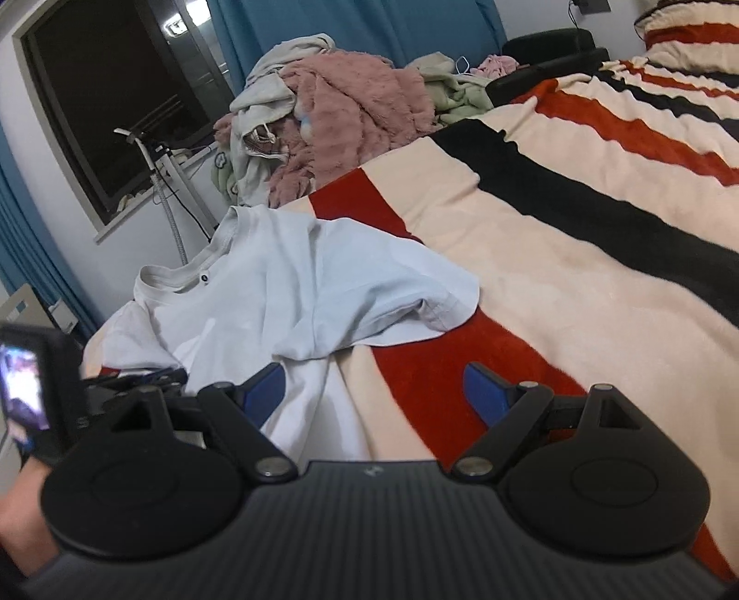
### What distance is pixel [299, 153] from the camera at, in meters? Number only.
1.037

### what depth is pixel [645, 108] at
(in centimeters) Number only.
36.8

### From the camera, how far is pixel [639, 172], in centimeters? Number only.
28.0

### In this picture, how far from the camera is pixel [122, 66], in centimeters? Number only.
111.2

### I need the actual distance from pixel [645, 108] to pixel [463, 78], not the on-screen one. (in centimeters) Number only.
88.3

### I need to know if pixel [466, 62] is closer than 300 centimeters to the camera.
yes

